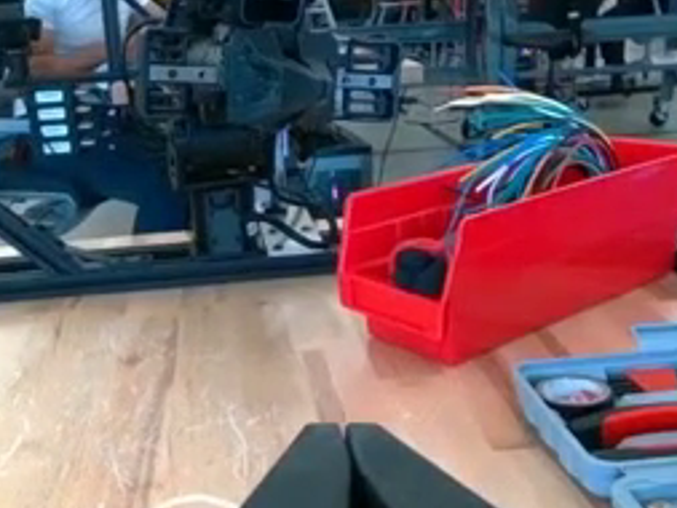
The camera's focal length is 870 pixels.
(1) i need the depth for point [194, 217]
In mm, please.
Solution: about 738 mm
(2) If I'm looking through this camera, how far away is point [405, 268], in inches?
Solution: about 22.2 in
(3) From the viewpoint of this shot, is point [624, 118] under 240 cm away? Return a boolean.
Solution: false
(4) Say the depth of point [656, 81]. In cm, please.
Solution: about 481.4 cm
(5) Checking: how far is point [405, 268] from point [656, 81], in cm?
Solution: about 463.6 cm
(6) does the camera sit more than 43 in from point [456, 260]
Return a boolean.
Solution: false
